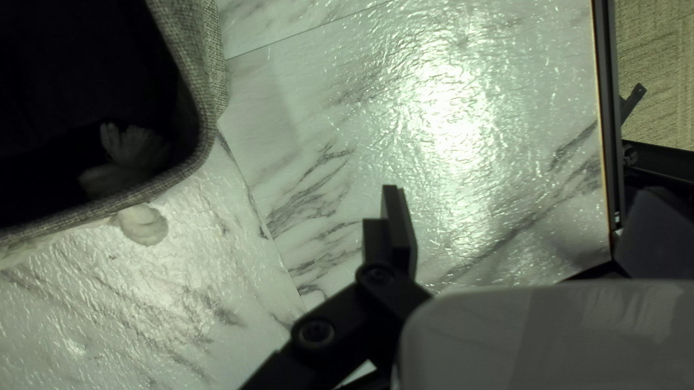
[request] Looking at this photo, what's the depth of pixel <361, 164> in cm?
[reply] The depth is 31.2cm.
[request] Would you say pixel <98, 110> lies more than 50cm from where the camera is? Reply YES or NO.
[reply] NO
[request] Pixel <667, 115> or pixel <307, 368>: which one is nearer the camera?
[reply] The closer one is pixel <307, 368>.
